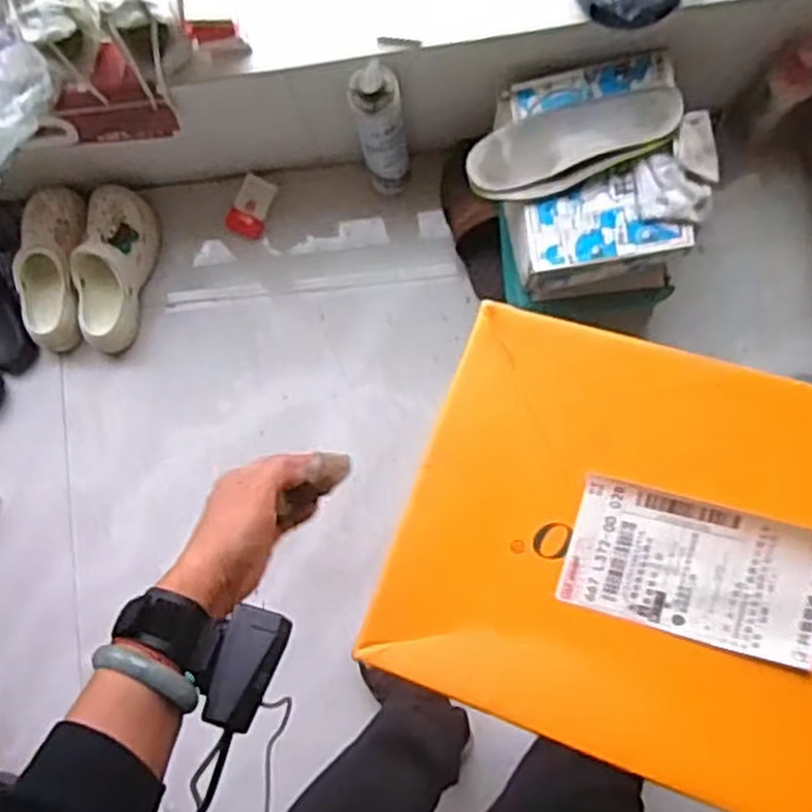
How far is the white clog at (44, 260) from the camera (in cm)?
138.6
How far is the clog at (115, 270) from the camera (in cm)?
137.2
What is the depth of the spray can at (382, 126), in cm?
117.7
